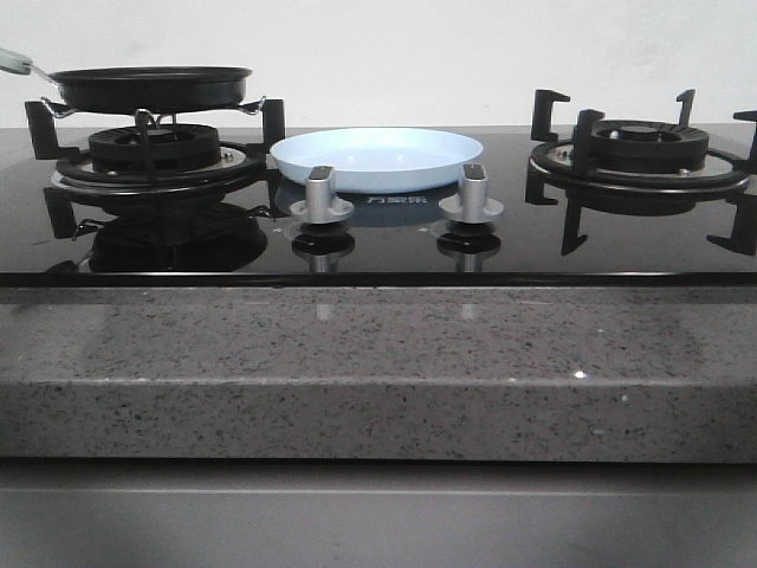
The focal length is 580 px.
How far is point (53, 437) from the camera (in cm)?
24.7
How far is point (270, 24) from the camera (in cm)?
74.8
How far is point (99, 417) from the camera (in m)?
0.24
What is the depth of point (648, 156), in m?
0.47
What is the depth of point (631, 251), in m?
0.85
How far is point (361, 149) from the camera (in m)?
0.59
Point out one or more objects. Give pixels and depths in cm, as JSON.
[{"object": "black glass gas cooktop", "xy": [273, 227], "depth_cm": 84.3}]
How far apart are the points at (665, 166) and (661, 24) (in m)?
0.38
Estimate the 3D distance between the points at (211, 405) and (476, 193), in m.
0.19
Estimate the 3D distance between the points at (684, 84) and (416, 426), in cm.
72.1
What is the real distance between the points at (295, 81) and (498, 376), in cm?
63.7
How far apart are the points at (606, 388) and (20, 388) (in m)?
0.24
